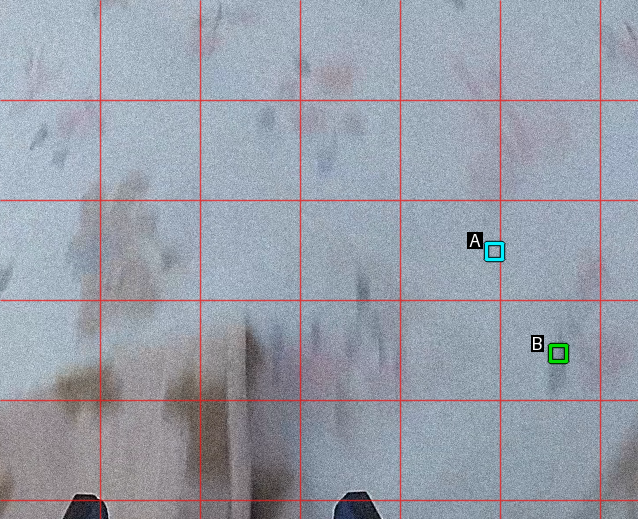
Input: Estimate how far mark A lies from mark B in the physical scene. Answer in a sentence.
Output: Mark A lies at a distance from mark B of about 1.6 inches.
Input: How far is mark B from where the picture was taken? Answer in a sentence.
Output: The estimated depth of mark B from the camera is 6.4 inches.
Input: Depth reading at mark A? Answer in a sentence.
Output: The camera sees mark A at a depth of 7.1 inches.
